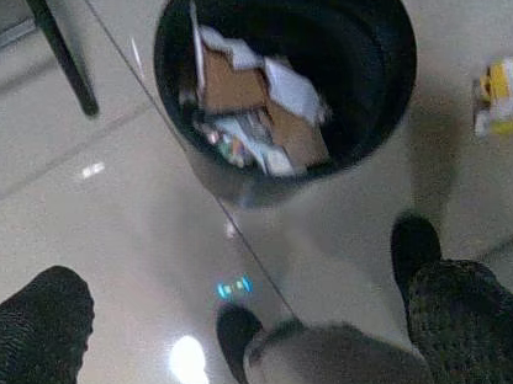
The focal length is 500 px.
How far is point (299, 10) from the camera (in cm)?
59.0
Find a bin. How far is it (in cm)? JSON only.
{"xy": [328, 12], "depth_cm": 57.1}
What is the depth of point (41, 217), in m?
0.692
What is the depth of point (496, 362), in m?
0.071
